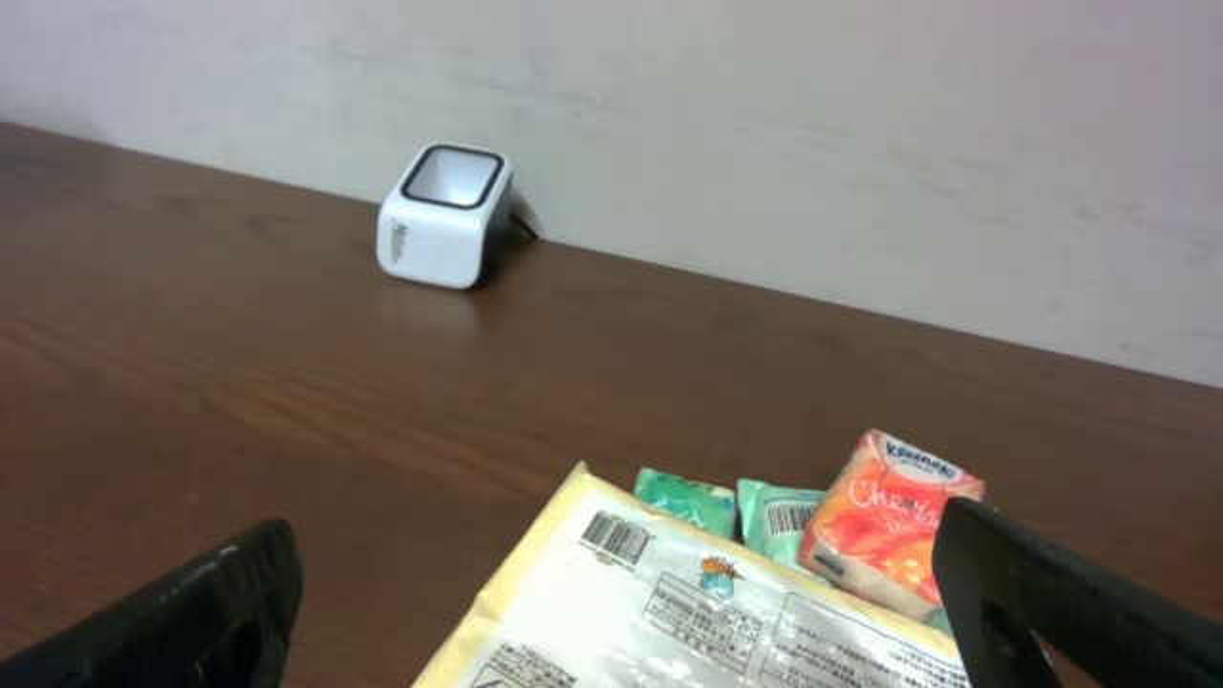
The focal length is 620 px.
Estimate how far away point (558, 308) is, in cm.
51.0
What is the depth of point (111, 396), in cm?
35.1
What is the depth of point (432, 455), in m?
0.35
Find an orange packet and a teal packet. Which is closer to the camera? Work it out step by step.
Orange packet: at (868, 537), depth ≈ 24.2 cm
Teal packet: at (694, 499), depth ≈ 29.9 cm
Depths: 24.2 < 29.9
Answer: orange packet
